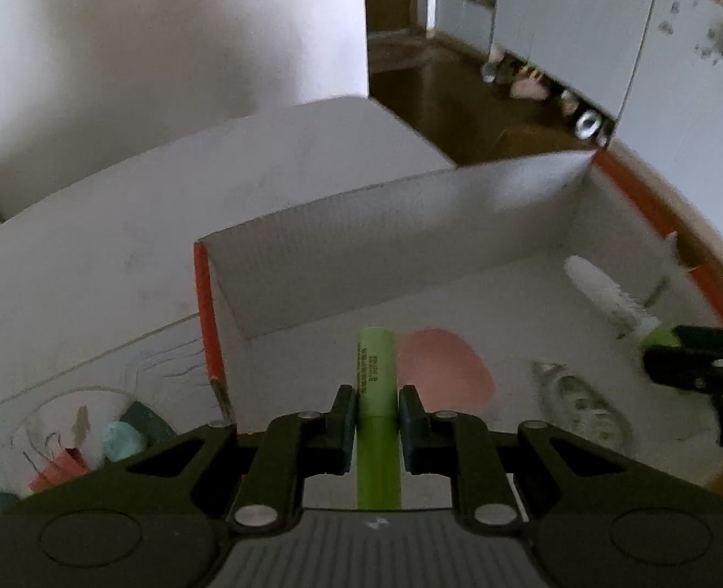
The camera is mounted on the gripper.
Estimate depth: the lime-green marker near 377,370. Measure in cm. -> 13.9 centimetres, roughly.
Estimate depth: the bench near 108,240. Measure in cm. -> 35.6 centimetres, roughly.
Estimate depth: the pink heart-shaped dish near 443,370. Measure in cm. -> 22.8 centimetres, roughly.
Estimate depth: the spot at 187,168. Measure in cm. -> 41.1 centimetres, roughly.
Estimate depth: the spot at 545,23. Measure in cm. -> 150.9 centimetres, roughly.
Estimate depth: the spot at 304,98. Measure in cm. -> 110.7 centimetres, roughly.
